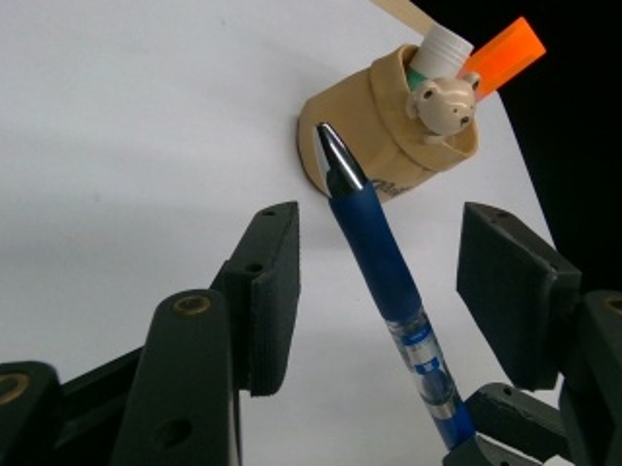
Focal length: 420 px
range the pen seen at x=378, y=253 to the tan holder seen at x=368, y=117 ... 5 inches
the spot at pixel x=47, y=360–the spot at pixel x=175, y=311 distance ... 4 inches
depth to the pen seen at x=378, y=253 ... 4 inches
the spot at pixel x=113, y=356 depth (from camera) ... 6 inches
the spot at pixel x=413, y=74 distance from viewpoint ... 9 inches
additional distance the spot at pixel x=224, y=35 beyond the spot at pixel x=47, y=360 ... 4 inches
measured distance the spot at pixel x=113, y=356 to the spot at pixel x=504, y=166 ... 19 inches
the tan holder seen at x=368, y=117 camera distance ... 9 inches
